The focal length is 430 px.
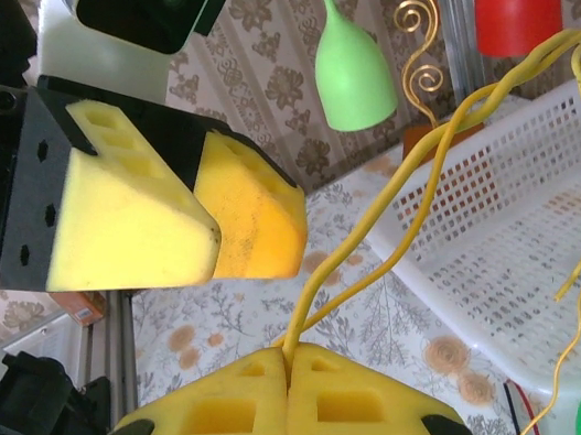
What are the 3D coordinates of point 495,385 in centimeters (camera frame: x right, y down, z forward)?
(17.7, 14.5, 37.7)

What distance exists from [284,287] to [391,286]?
14.0 cm

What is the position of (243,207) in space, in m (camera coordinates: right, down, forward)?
(-0.016, -0.003, 0.144)

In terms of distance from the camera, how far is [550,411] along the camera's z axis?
13.67 inches

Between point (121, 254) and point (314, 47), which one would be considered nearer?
point (121, 254)

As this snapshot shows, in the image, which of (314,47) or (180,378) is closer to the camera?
(180,378)

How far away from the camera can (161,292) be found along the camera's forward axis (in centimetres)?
66.0

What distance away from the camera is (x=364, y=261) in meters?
0.549

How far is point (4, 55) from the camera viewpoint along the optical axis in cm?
17.5

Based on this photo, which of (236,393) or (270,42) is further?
(270,42)

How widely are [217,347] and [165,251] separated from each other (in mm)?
464

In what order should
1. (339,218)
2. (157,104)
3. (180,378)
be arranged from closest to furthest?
(157,104), (180,378), (339,218)

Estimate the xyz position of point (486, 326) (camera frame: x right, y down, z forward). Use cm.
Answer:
(18.7, 10.4, 41.6)

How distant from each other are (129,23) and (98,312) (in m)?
0.612

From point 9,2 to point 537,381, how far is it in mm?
344

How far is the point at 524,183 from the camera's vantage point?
506 mm

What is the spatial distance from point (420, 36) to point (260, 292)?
1.681 feet

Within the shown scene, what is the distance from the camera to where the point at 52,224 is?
0.101 m

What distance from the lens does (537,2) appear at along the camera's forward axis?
1.365 ft

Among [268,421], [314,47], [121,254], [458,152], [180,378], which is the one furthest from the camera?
[314,47]

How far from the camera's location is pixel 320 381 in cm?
7.5

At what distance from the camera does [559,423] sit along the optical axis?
1.110ft

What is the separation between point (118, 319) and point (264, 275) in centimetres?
58.4
